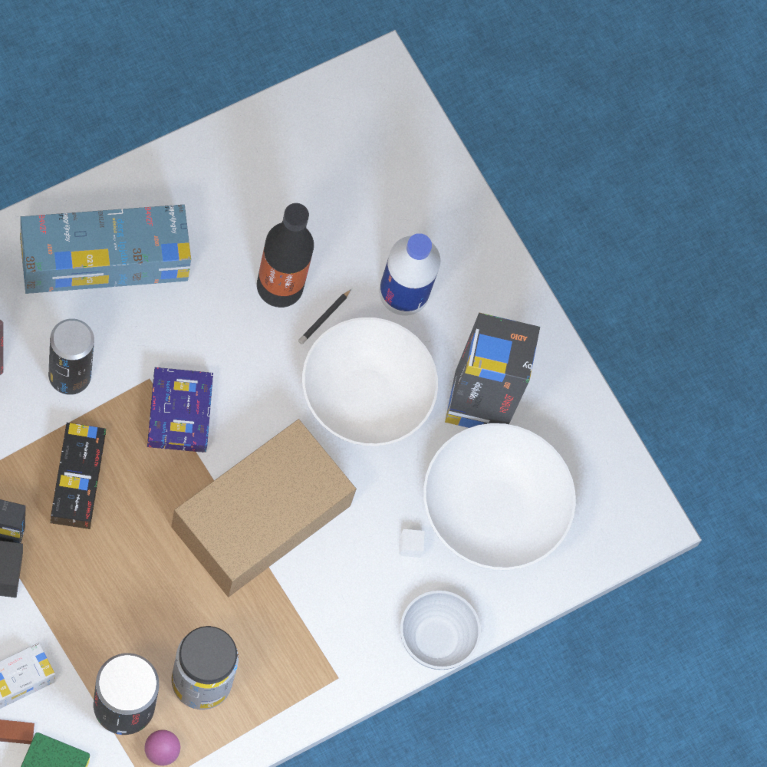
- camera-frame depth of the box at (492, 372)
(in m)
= 3.70
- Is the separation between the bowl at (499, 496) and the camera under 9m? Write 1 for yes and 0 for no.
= 1
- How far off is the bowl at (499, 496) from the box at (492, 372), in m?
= 0.22
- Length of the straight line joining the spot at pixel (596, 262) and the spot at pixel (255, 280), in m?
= 1.15
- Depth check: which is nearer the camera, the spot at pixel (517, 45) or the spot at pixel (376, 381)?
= spot at pixel (376, 381)
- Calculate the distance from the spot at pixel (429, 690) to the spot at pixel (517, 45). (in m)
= 1.10
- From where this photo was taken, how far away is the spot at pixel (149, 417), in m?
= 3.85
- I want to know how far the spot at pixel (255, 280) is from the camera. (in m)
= 3.92
